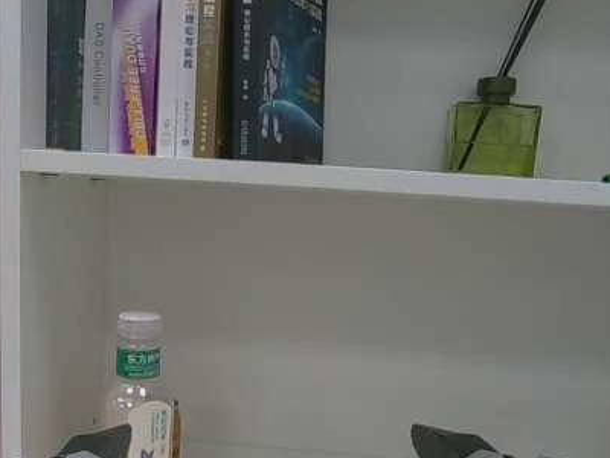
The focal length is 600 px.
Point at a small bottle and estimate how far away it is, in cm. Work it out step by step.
Position in the image: (494, 133)
Opposite edges: (451, 121), (538, 129)
Size in pixels = √((538 - 451)² + (129 - 121)²) = 87 px
Real size ≈ 8.8 cm
Distance from the camera = focal length × real size / size in pixels = 600 × 8.8 / 87 = 60.7 cm
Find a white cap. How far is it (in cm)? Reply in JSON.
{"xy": [136, 324], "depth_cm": 52.3}
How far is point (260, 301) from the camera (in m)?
0.719
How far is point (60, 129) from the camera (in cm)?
53.6
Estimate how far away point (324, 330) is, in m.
0.718
